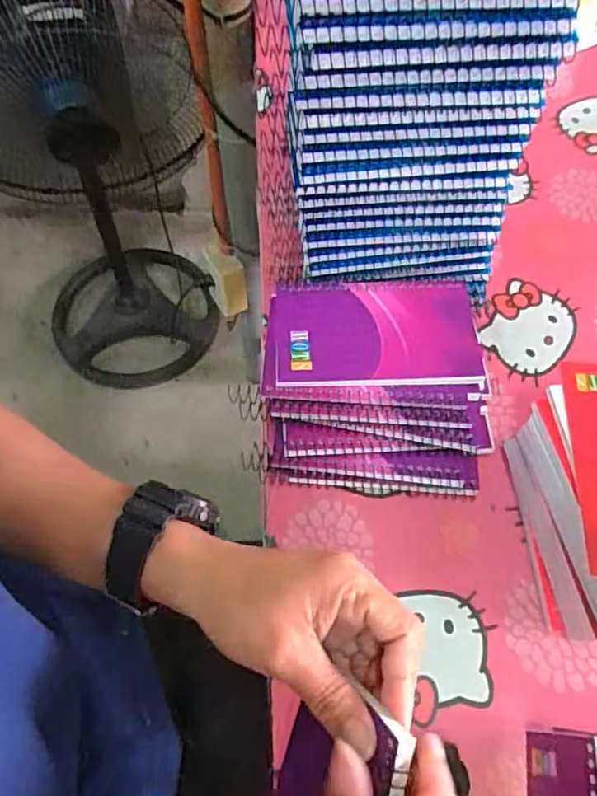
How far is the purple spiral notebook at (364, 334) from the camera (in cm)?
39.3
